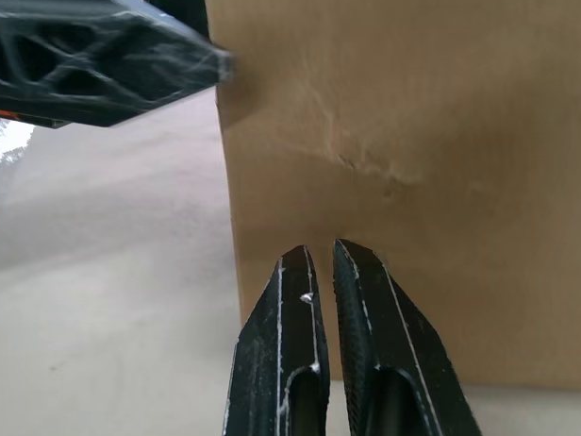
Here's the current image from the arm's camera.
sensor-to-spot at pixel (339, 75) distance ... 8.6 cm
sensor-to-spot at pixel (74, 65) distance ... 7.9 cm
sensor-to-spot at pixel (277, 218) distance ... 10.1 cm
